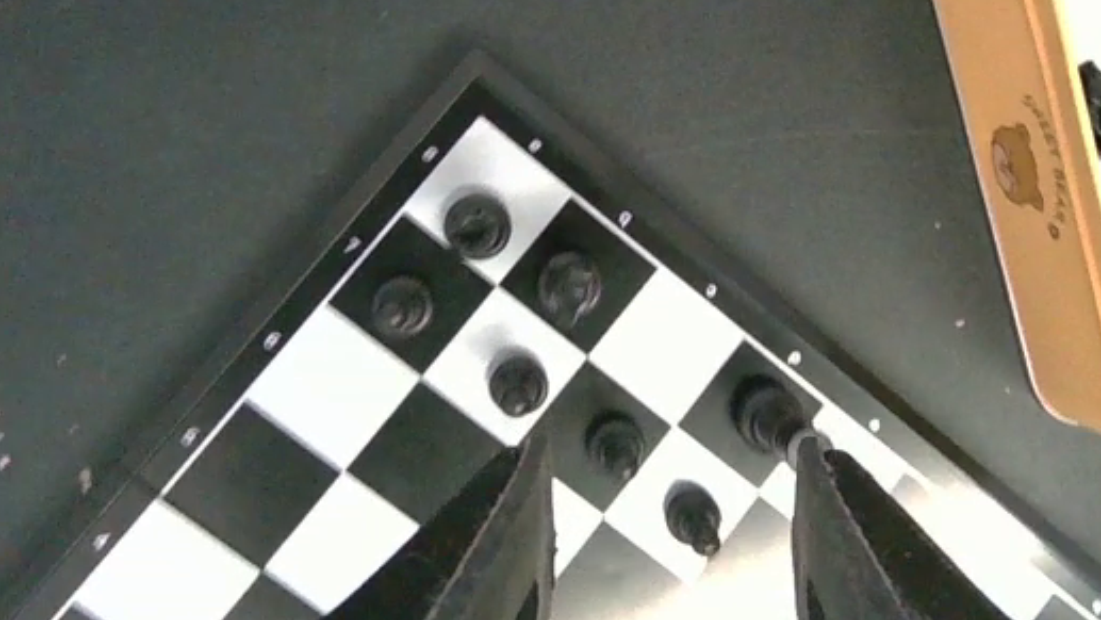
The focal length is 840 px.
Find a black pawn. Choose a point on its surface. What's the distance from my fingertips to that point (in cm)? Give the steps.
Where the fingertips would meet: at (677, 491), depth ~ 9.6 cm
Black pawn: at (691, 512), depth ~ 23.1 cm
Forward = object depth - fingertip depth = 23.1 - 9.6 = 13.5 cm
Right of the fingertips ~ 0.5 cm
Down from the fingertips ~ 5.3 cm
Straight-line distance = sqrt(forward**2 + right**2 + down**2) = sqrt(13.5**2 + 0.5**2 + 5.3**2) = 14.5 cm
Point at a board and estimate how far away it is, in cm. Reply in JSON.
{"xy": [320, 437], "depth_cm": 21.8}
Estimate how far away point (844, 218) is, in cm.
25.8
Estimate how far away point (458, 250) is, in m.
0.220
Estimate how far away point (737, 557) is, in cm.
23.6
